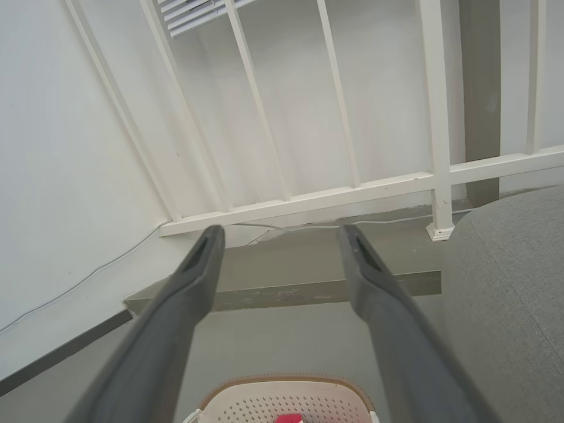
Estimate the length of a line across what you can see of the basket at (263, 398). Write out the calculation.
Physical size ≈ 26.1 cm
Edge pixels: (205, 398), (368, 398)
Size in the image = 368 − 205 = 163 px
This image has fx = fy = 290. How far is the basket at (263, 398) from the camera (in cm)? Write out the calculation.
Distance from the camera = focal length × physical size ÷ size in the image = 290 × 26.1 ÷ 163 = 46.4 cm
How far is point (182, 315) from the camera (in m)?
0.076
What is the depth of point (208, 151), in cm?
81.9
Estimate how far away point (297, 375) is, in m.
0.469
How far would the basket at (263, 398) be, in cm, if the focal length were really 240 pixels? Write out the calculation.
Distance from the camera = focal length × physical size ÷ size in the image = 240 × 26.1 ÷ 163 = 38.4 cm
